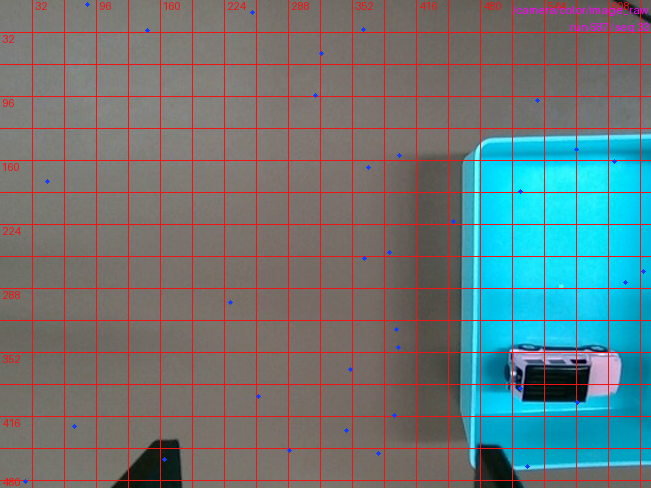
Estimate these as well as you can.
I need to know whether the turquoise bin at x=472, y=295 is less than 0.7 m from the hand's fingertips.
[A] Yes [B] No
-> [A]
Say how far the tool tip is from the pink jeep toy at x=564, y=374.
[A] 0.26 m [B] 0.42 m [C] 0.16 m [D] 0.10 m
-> [B]
